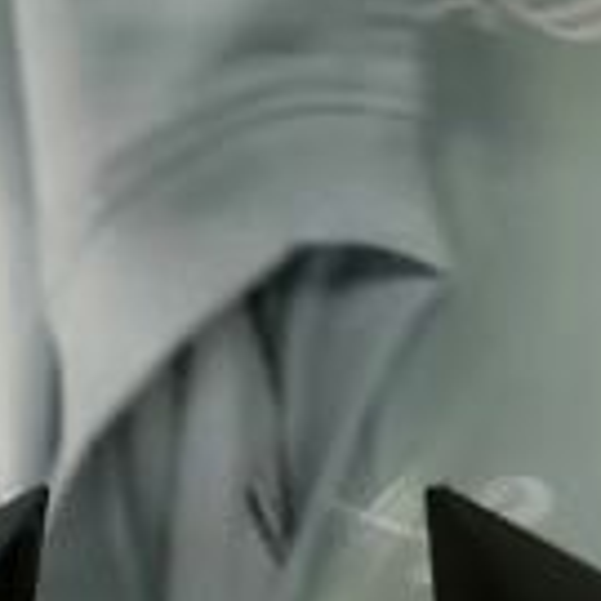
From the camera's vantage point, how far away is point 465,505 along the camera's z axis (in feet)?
0.614

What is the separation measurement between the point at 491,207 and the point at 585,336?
1.27 inches

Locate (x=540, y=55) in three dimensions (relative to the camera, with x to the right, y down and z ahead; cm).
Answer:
(4.6, -4.7, 20.0)

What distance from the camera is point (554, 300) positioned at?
21.2cm

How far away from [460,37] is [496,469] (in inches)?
3.71

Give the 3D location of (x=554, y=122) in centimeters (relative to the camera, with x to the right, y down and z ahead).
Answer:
(4.9, -3.4, 20.2)

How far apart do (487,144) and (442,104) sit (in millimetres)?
12

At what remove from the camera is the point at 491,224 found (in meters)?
0.215

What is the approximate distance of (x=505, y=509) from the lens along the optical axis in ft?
0.765

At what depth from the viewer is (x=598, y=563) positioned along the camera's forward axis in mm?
224

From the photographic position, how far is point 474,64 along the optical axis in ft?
0.682

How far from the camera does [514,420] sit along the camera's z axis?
0.225 metres

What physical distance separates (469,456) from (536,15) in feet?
0.318

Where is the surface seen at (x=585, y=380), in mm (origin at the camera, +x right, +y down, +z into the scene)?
(58, 17, 214)

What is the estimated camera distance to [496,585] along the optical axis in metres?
0.162

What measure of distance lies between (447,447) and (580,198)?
0.219ft

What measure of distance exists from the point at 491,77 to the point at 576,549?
103 mm

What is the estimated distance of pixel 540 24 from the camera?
19.8cm
